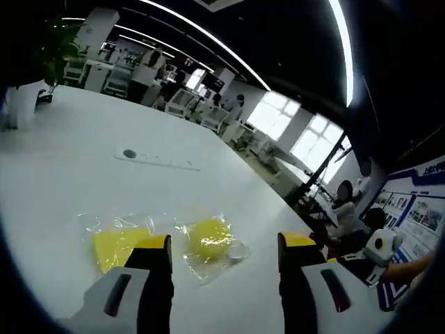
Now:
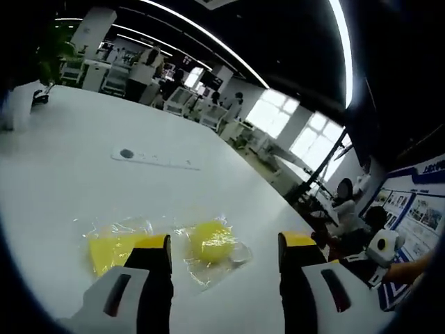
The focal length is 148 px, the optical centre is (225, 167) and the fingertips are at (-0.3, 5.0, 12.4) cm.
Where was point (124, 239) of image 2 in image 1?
[127, 234]
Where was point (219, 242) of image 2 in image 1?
[217, 239]
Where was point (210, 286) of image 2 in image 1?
[208, 281]
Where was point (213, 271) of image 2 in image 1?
[211, 266]
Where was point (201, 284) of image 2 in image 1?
[199, 279]
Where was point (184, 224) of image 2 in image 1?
[184, 222]
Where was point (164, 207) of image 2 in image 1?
[164, 206]
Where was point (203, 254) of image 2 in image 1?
[202, 249]
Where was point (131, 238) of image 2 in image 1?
[133, 232]
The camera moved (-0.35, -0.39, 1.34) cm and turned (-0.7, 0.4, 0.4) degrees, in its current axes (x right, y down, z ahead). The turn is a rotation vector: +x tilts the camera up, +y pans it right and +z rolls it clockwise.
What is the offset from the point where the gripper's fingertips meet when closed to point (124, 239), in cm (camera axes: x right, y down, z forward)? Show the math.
In image 1: (127, 234)
Lens distortion: too large to triangulate
Depth by eye ≈ 14.1 cm
Right of the camera ≈ -13.0 cm
Down from the camera ≈ 9.3 cm
From the fingertips = (right, down, depth) - fingertips = (-13.0, 9.3, 14.1) - (-0.3, 5.0, 12.4) = (-12.7, 4.3, 1.7) cm
Would the fingertips close on that exact spot? no
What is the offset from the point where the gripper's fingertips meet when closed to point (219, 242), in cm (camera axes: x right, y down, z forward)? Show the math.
In image 1: (217, 239)
Lens distortion: small
Corrected for the turn = (217, 239) rotated by (0.7, -0.4, -0.4) degrees = (217, 237)
Parallax in y = 237 - 242 = -5 px, too small to triangulate
Depth by eye ≈ 23.7 cm
Right of the camera ≈ -1.0 cm
Down from the camera ≈ 13.3 cm
From the fingertips = (right, down, depth) - fingertips = (-1.0, 13.3, 23.7) - (-0.3, 5.0, 12.4) = (-0.7, 8.3, 11.3) cm
Would the fingertips close on that exact spot? no
